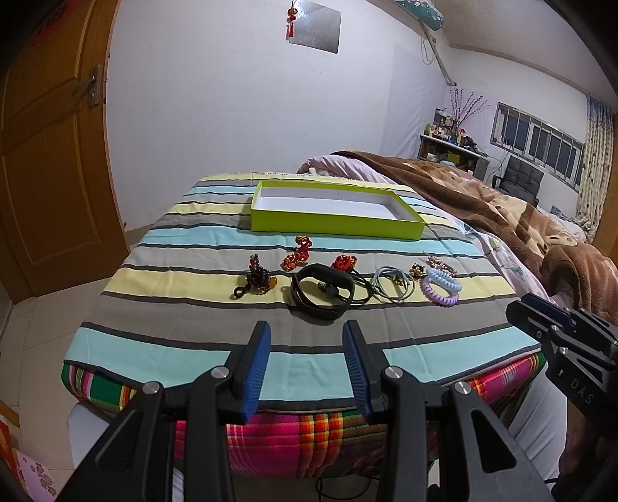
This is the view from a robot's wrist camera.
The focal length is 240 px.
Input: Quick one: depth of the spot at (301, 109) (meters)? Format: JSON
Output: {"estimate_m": 1.321}
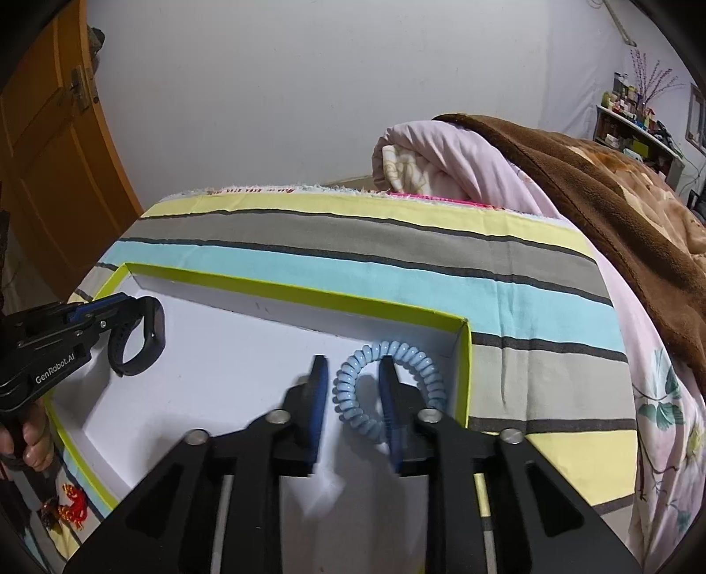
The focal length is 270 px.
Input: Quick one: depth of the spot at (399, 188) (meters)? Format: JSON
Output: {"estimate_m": 0.473}
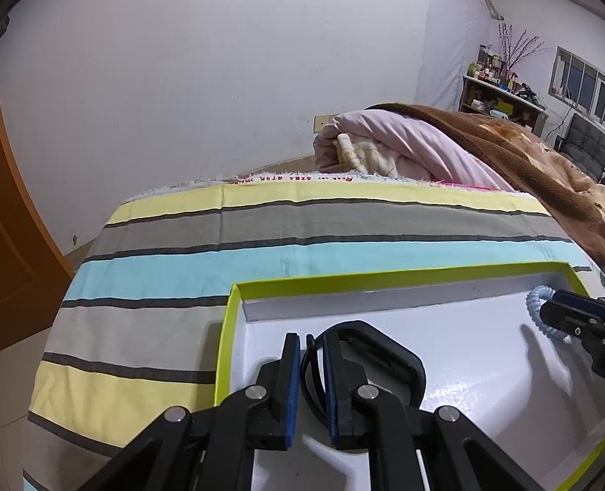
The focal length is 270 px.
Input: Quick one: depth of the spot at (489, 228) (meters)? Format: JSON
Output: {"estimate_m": 0.226}
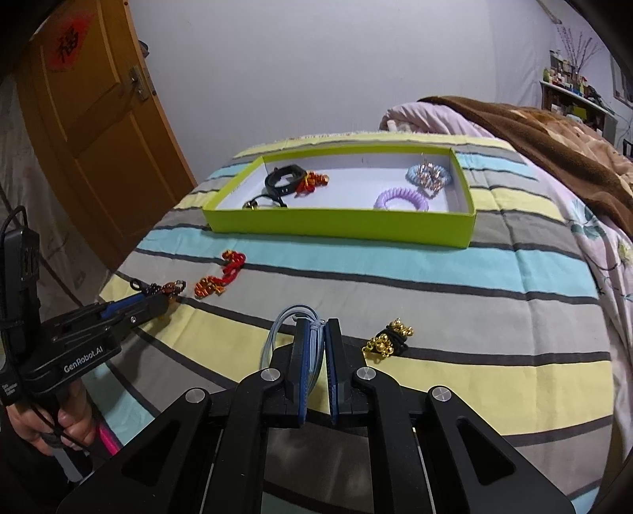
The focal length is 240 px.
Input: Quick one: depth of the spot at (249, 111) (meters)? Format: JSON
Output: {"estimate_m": 1.078}
